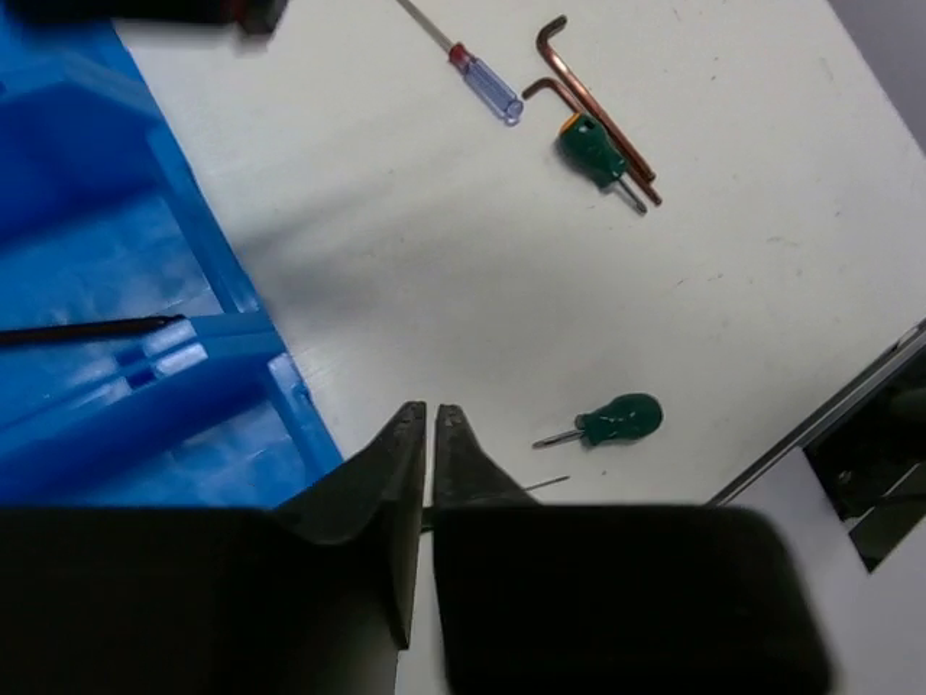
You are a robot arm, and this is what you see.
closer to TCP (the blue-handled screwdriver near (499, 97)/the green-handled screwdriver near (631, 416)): green-handled screwdriver
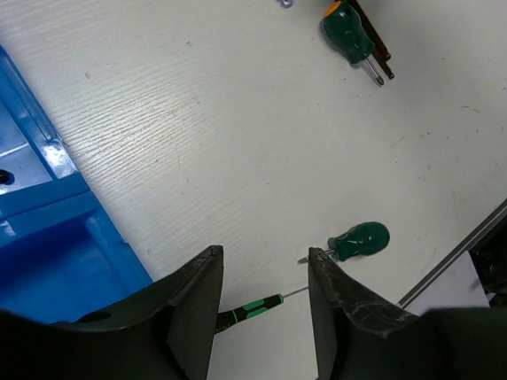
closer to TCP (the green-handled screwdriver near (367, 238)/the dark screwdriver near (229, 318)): dark screwdriver
